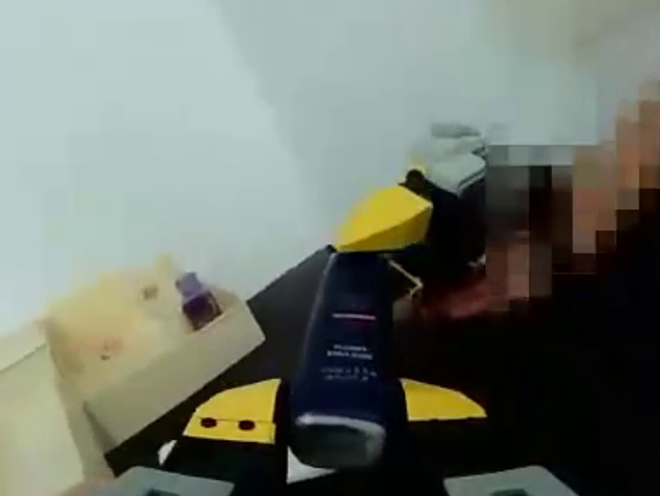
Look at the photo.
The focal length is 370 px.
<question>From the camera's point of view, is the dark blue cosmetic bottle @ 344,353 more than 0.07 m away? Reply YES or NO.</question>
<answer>YES</answer>
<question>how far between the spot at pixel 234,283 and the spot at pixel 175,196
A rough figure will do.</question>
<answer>Approx. 0.19 m</answer>
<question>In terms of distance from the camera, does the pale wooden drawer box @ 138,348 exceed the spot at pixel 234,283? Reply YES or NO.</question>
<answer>NO</answer>
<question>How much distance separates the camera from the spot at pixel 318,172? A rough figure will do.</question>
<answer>Approx. 0.77 m</answer>
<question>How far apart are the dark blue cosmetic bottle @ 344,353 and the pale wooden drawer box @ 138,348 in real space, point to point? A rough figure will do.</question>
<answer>Approx. 0.36 m</answer>
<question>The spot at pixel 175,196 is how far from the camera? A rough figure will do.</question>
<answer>Approx. 0.60 m</answer>
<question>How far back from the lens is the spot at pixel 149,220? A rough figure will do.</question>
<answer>Approx. 0.56 m</answer>
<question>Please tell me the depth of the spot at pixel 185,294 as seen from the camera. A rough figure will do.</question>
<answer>Approx. 0.39 m</answer>
